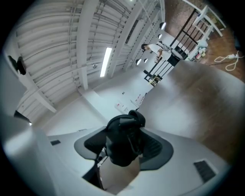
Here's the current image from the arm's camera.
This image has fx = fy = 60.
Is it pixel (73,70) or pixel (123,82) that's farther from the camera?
pixel (123,82)
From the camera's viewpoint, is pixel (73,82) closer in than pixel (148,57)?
yes
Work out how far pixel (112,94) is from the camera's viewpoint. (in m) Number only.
3.13
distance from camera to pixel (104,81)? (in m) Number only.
3.30
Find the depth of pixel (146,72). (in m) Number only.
3.44
